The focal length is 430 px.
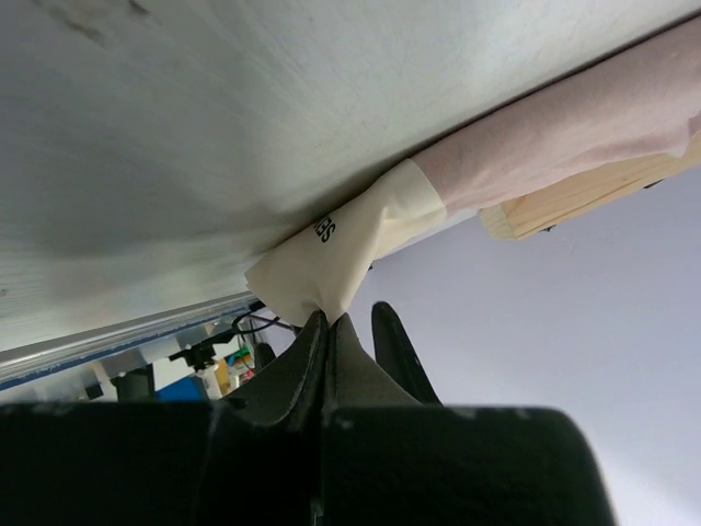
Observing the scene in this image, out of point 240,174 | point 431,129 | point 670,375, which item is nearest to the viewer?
point 240,174

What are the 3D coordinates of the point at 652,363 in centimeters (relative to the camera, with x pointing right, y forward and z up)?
(55.9, 78.2, -17.5)

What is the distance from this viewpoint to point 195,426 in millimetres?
32

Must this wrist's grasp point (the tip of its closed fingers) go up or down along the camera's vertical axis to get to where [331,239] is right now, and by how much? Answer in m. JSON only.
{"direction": "up", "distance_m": 0.027}

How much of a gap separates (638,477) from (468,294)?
464 millimetres

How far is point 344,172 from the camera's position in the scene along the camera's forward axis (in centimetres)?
11.4

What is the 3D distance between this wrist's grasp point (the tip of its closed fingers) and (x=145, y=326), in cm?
17.9

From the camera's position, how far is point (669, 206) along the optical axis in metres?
0.76

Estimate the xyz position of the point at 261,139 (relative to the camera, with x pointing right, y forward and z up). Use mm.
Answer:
(-14, 70, 21)

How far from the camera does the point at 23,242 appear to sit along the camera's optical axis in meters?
0.07

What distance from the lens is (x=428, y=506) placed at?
2.9 centimetres

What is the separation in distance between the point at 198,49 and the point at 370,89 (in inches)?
1.32

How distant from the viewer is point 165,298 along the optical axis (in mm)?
192

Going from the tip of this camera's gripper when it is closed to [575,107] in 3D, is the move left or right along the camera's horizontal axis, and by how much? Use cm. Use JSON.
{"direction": "right", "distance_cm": 7.2}

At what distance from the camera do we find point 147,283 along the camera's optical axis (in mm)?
142

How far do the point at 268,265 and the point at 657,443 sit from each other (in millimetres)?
926

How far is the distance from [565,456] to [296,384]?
5.9cm

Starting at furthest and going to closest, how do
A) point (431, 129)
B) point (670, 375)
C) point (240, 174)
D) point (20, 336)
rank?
1. point (670, 375)
2. point (20, 336)
3. point (431, 129)
4. point (240, 174)

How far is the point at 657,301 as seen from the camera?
774 mm

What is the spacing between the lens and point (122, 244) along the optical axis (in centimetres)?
9.1

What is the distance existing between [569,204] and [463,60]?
317mm

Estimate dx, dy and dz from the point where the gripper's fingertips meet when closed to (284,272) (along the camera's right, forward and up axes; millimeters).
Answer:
(-19, 11, 16)

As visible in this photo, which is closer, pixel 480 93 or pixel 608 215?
pixel 480 93

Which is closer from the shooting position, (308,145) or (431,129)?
(308,145)

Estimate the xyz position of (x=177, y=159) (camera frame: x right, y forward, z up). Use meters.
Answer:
(-0.025, 0.064, 0.016)

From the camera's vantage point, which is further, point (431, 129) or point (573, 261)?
point (573, 261)

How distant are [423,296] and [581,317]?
301 mm
